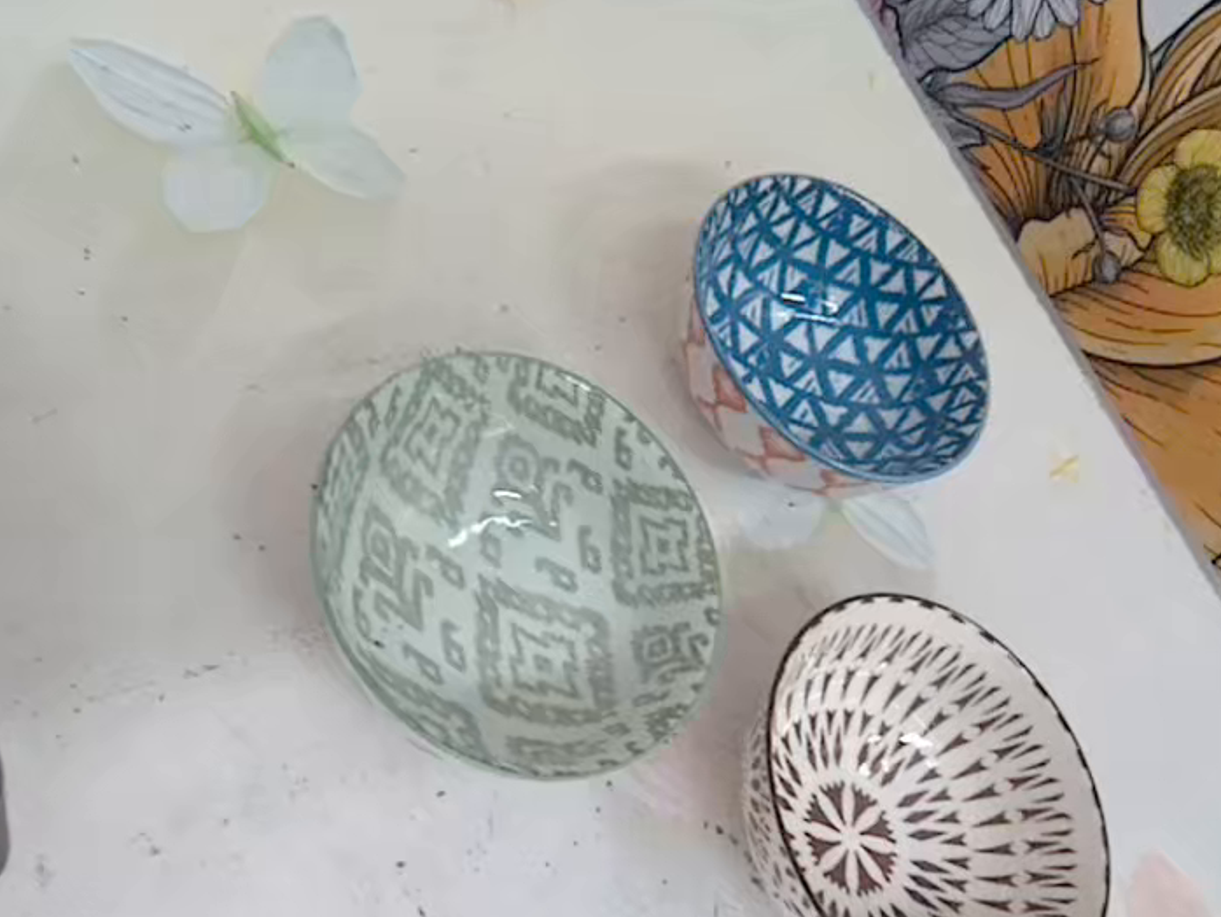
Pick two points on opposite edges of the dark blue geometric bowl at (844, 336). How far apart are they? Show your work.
Real size ≈ 12.0 cm
Opposite edges: (738, 186), (943, 471)
Size in pixels = √((943 − 738)² + (471 − 186)²) = 351 px
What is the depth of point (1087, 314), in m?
0.623
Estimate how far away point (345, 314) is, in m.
0.404
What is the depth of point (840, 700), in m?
0.384
